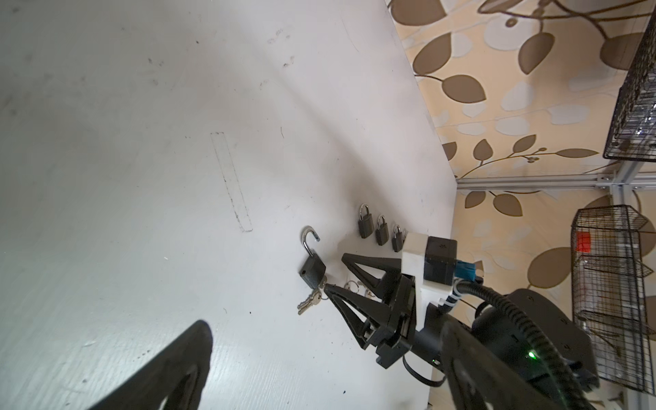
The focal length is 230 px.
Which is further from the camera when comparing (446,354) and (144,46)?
(144,46)

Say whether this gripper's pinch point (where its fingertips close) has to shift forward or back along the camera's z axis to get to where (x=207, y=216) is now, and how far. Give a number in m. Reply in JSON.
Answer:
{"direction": "forward", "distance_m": 0.103}

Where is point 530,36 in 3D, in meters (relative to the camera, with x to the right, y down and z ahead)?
(0.385, -0.297, 0.431)

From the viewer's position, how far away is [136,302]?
0.162 meters

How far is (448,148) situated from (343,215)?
0.606 m

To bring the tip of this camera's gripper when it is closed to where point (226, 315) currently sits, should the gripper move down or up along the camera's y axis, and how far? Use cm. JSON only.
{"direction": "down", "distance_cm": 4.5}

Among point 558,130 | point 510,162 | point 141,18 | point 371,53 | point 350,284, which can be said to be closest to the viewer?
point 141,18

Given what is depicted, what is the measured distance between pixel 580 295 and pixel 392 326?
0.620m

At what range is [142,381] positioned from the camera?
0.210 ft

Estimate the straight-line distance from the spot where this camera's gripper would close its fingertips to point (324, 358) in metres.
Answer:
0.270

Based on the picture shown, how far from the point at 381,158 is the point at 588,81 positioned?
46.6 cm

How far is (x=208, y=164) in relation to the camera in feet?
0.644

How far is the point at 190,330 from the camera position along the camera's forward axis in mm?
84

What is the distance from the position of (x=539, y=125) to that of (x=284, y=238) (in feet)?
2.380

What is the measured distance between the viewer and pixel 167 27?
0.171 m

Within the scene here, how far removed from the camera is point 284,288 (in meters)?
0.262

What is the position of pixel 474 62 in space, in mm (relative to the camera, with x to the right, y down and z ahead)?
(323, -292, 501)

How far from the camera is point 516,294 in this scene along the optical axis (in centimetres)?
20.8

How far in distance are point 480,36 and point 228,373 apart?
65.5 cm

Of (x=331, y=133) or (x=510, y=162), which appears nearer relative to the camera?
(x=331, y=133)

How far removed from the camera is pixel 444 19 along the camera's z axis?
1.463ft

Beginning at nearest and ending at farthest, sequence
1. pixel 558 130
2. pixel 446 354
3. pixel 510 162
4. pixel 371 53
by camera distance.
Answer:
pixel 446 354 < pixel 371 53 < pixel 558 130 < pixel 510 162

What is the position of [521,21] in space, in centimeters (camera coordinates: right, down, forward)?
(35.3, -31.1, 41.4)

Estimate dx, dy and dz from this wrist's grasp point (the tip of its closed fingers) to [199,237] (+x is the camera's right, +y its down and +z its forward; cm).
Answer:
(-10.8, -2.5, 9.8)

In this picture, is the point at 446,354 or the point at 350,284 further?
the point at 350,284

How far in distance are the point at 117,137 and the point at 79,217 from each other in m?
0.052

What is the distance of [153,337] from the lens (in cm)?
17.1
